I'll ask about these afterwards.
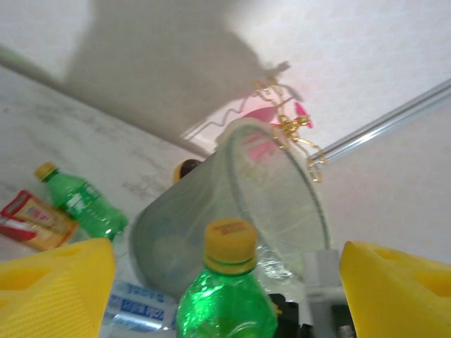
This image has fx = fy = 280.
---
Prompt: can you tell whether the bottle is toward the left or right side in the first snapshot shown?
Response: Left.

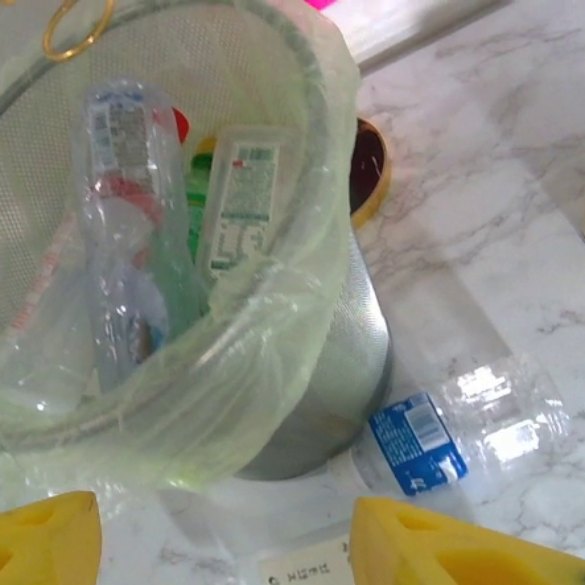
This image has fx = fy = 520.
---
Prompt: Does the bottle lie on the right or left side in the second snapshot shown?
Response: Right.

